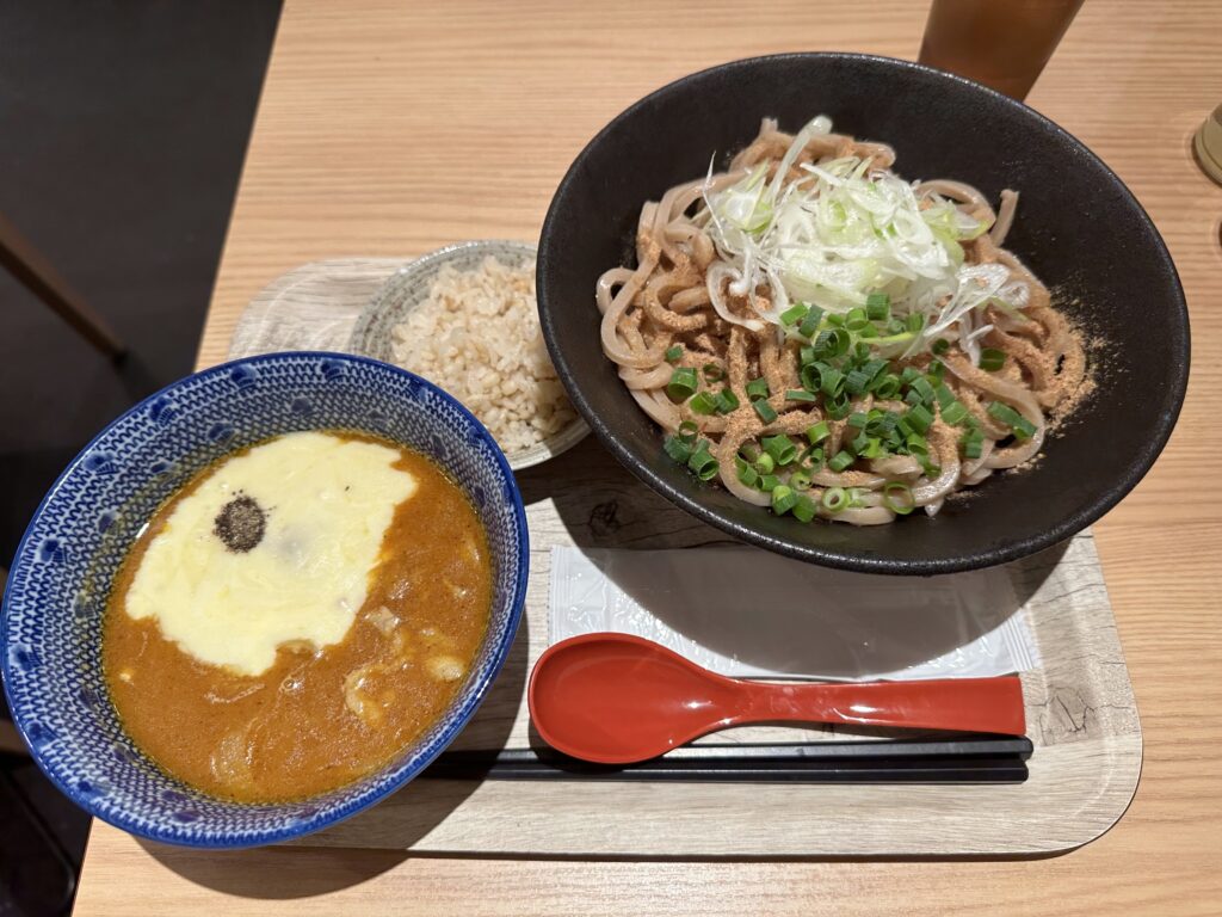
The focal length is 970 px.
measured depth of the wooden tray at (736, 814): 32 cm
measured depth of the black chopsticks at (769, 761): 32 cm
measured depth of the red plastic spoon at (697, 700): 34 cm
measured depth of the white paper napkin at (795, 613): 35 cm
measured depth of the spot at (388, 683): 31 cm
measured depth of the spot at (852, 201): 37 cm
